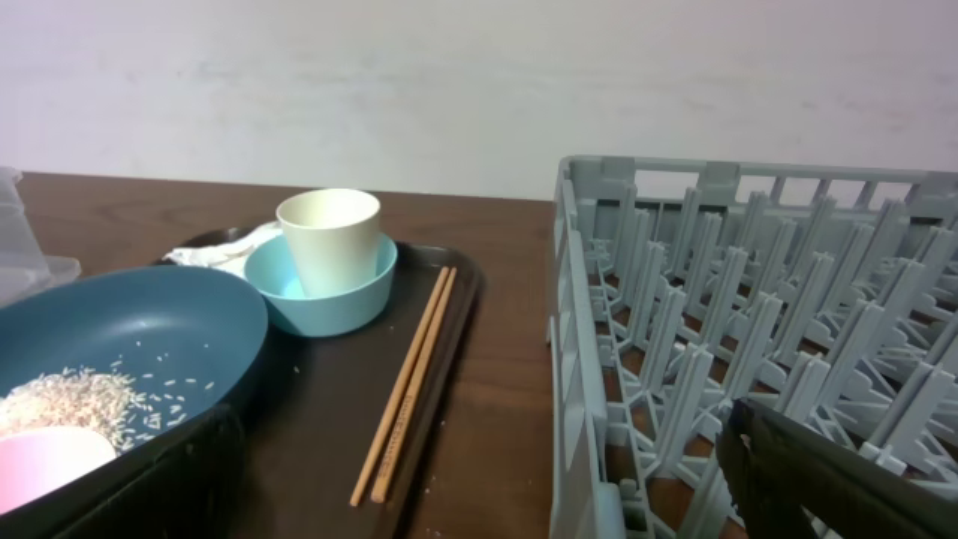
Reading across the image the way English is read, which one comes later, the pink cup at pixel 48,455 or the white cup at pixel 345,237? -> the white cup
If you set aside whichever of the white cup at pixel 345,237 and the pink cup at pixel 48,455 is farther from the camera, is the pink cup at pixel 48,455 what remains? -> yes
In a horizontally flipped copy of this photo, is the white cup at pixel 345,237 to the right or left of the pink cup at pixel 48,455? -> left
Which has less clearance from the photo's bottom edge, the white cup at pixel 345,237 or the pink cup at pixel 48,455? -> the pink cup
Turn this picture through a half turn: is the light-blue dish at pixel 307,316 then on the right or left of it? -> right
